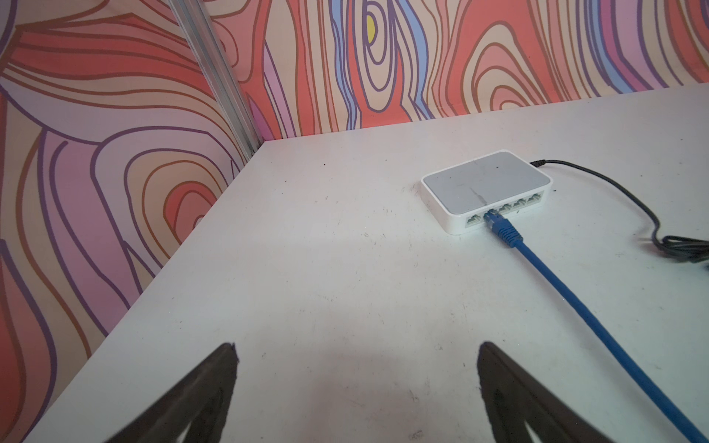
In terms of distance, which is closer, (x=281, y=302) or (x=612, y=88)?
(x=281, y=302)

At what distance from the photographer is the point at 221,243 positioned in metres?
0.290

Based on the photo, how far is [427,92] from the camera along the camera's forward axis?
1.387ft

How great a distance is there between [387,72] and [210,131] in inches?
12.52

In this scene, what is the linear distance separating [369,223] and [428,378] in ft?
0.471

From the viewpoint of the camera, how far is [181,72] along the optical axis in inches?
14.91

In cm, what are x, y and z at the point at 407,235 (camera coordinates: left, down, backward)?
(-5.0, 1.6, -24.1)

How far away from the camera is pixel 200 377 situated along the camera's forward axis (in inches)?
2.87

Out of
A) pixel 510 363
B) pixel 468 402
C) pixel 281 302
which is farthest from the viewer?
pixel 281 302

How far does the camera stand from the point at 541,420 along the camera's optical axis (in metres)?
0.064

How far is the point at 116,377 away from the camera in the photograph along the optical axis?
0.645 feet

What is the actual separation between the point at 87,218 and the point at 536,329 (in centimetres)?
42.4

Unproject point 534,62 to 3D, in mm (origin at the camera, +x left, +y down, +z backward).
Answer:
(-271, -221, -378)

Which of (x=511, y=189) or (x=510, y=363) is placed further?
(x=511, y=189)

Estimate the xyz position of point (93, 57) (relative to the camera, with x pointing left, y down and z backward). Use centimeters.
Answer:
(29.3, -16.6, -27.5)

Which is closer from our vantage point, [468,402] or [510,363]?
[510,363]

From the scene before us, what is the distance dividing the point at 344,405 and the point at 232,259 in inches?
7.14

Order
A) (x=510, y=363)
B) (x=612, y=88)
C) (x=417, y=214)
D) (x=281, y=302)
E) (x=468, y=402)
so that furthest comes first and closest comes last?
(x=612, y=88)
(x=417, y=214)
(x=281, y=302)
(x=468, y=402)
(x=510, y=363)

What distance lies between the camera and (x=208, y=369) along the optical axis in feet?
0.250

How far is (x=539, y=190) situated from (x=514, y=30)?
0.909ft

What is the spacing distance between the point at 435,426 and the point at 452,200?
0.531 ft

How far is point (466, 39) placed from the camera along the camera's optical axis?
0.373 meters

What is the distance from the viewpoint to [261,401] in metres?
0.164
